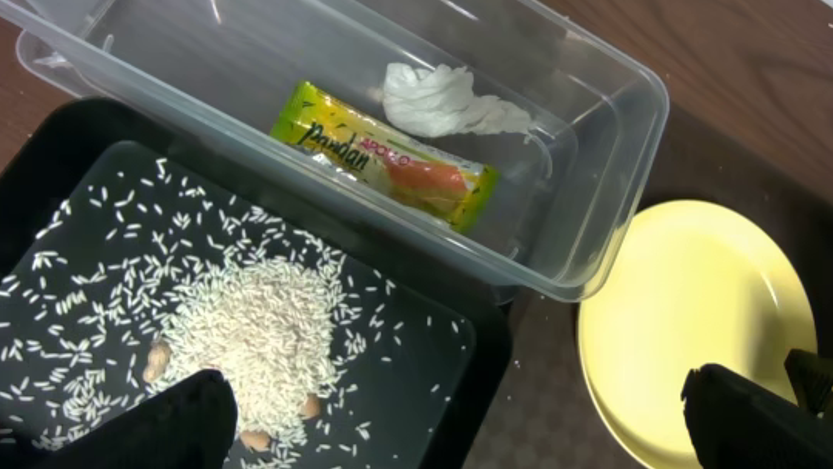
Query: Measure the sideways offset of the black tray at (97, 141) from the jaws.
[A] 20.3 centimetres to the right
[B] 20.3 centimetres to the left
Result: B
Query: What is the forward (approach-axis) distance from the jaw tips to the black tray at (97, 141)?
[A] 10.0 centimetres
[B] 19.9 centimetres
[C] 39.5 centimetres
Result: B
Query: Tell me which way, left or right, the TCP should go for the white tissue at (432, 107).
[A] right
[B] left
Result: B
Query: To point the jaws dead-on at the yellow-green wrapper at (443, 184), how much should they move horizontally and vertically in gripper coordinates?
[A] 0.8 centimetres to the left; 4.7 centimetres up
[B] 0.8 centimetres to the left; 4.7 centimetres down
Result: B
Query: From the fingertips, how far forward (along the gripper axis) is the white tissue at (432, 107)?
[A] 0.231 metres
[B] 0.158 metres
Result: A
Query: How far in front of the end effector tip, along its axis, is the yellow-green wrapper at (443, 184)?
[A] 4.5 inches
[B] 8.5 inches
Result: B
